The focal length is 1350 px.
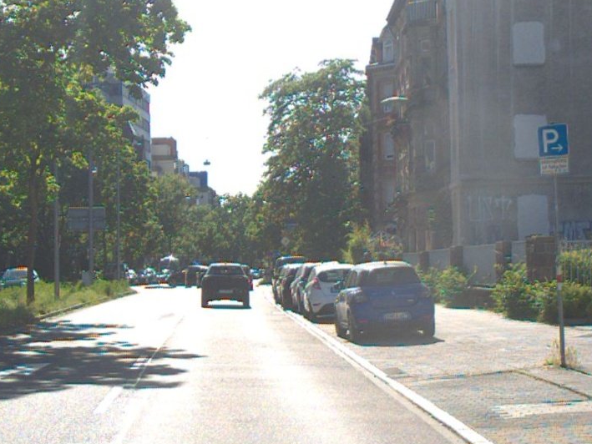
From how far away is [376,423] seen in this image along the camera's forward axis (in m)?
13.4

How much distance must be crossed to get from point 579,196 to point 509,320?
25.5m

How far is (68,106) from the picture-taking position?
36118 millimetres

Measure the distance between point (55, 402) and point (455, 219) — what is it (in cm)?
4369

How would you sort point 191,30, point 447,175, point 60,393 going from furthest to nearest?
point 447,175 → point 191,30 → point 60,393

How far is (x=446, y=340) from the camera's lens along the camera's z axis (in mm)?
25724

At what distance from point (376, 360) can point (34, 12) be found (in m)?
13.3

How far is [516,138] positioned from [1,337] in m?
32.4

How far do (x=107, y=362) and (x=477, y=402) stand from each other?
7551mm

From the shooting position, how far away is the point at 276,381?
1801cm

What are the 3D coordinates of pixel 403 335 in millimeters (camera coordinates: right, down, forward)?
(2221, 2253, 27948)

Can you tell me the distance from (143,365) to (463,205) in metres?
36.6

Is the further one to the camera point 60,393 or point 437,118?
point 437,118

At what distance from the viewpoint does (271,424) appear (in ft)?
43.0

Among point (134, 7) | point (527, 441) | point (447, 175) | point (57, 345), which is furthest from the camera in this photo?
point (447, 175)

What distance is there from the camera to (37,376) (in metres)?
18.2

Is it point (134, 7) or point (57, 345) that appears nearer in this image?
point (57, 345)

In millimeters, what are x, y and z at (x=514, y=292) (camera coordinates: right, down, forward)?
(5258, 1611, 32533)

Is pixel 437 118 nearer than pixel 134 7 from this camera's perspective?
No

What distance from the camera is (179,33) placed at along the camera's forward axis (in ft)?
112

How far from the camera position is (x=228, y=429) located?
1260 cm

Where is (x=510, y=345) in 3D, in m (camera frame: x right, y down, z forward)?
(3.76, 2.06, 23.72)

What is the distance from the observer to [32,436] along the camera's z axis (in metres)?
11.7
